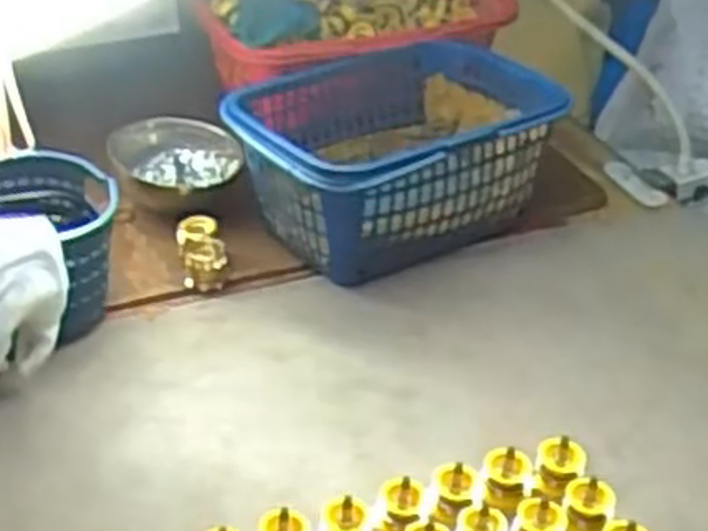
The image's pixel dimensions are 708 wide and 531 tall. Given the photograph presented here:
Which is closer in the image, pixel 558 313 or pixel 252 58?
pixel 558 313

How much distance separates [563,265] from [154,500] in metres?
0.371

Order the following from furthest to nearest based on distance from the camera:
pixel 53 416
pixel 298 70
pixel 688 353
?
1. pixel 298 70
2. pixel 688 353
3. pixel 53 416

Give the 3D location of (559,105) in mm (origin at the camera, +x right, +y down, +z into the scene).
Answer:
(162, -127, 870)

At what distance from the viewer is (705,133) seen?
1.174 metres

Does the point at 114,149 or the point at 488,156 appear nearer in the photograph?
the point at 488,156

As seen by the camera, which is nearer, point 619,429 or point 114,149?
point 619,429

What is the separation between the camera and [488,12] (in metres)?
0.986

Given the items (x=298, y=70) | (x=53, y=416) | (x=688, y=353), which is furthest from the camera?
(x=298, y=70)

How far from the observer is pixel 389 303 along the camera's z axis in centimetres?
80.2

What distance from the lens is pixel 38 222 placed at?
28.23 inches

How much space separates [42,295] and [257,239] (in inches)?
8.21

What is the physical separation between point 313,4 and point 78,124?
0.306 m

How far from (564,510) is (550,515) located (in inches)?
0.49

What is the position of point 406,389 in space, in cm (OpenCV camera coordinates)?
(3.5, 8.3, 73.7)

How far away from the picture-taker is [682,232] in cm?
88.8

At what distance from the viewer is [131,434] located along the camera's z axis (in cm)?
68.2

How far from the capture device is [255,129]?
2.612 feet

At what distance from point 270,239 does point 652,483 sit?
340 mm

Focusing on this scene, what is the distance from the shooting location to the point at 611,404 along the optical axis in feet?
2.376

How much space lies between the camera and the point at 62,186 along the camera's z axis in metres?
0.796

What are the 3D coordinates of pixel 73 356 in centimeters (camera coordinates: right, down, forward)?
(-18.8, 6.1, 72.8)

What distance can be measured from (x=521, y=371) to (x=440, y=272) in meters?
0.115
